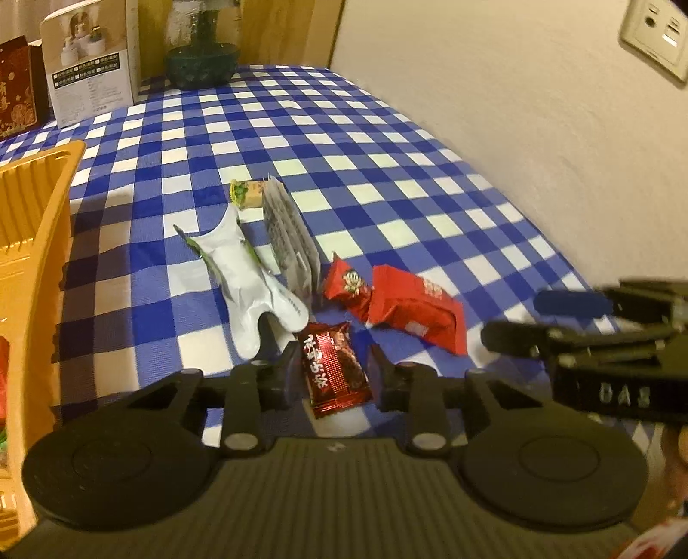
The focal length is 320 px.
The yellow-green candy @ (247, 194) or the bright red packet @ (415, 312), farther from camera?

The yellow-green candy

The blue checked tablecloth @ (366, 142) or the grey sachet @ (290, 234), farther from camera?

The blue checked tablecloth

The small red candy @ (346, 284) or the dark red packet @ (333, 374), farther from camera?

The small red candy

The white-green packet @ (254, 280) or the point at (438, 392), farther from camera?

The white-green packet @ (254, 280)

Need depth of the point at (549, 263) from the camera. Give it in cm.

27.9 cm

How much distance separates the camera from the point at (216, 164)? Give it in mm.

281 mm

